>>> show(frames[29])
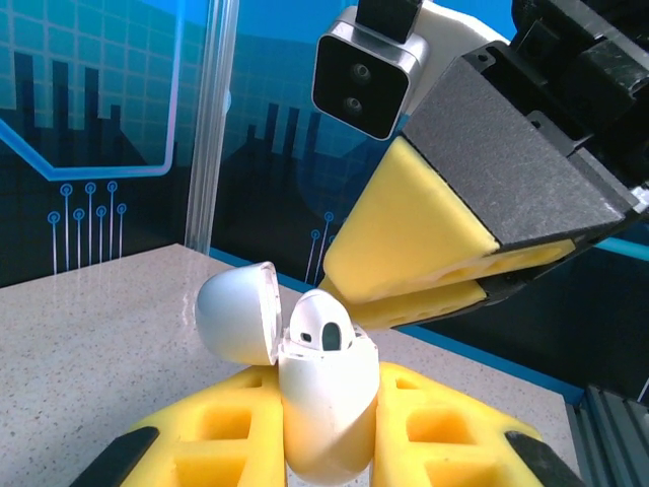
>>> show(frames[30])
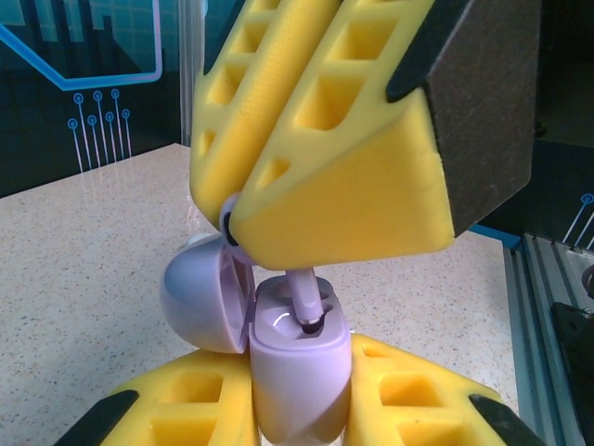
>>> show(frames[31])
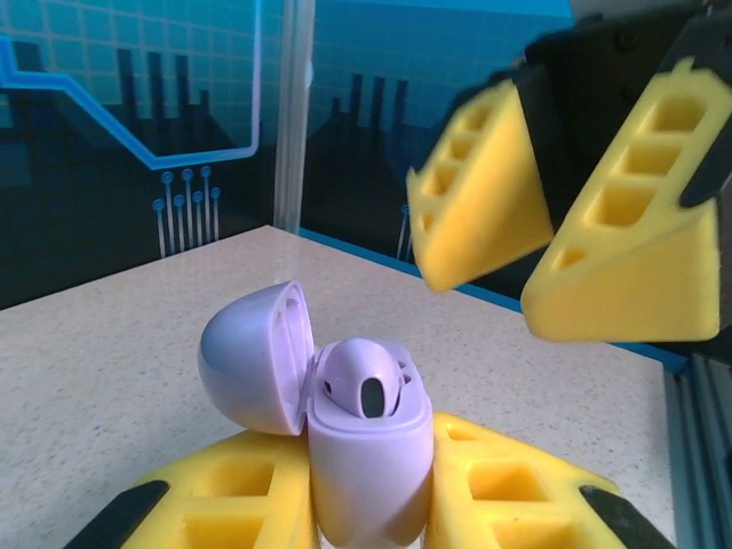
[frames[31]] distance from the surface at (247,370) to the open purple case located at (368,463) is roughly 2.2 centimetres
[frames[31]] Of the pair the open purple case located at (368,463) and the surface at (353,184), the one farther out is the surface at (353,184).
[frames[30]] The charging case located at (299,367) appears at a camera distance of 6.3 centimetres.
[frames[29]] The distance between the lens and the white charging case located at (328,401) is 7.2 centimetres.
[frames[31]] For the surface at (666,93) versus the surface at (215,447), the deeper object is the surface at (666,93).
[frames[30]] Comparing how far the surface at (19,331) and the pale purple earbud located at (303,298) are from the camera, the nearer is the pale purple earbud located at (303,298).
